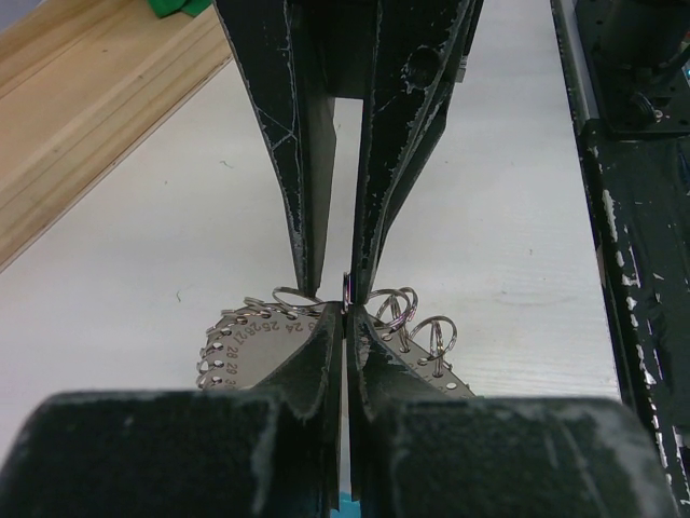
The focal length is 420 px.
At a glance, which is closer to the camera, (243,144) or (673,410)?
(673,410)

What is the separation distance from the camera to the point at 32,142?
43.6 centimetres

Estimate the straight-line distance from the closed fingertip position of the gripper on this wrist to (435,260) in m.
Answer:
0.17

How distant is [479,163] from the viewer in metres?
0.35

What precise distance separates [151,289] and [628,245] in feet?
1.17

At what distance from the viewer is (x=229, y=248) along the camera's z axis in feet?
1.11

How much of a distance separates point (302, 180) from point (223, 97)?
14.61 inches

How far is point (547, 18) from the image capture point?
17.21 inches

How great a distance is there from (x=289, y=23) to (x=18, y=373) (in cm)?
34.2

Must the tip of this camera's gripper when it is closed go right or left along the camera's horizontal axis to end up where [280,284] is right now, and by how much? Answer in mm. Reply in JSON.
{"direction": "left", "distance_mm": 51}

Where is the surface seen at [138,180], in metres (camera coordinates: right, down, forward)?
(-0.201, -0.073, 0.394)

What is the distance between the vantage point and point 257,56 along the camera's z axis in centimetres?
10.3

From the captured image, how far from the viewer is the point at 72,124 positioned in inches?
14.32

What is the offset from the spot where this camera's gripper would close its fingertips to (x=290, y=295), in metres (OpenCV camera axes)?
(-0.043, 0.008, 0.163)

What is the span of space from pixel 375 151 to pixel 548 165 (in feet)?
0.92

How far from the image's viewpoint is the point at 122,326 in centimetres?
31.6

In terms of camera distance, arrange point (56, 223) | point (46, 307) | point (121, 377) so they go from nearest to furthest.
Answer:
point (121, 377) → point (46, 307) → point (56, 223)

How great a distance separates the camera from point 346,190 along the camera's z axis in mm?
354

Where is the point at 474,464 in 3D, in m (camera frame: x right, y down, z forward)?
(0.009, 0.015, 0.030)

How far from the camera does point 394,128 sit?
0.356 ft

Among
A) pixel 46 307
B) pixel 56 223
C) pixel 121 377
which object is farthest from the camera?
pixel 56 223

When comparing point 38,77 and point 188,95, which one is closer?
point 188,95

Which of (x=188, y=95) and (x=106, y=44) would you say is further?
(x=106, y=44)

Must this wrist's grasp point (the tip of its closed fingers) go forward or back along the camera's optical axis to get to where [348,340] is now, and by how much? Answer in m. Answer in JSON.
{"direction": "back", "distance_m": 0.041}

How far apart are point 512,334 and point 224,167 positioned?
0.28m

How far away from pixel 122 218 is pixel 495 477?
0.41 meters

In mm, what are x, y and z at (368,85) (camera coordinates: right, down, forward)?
(4, -42, 103)
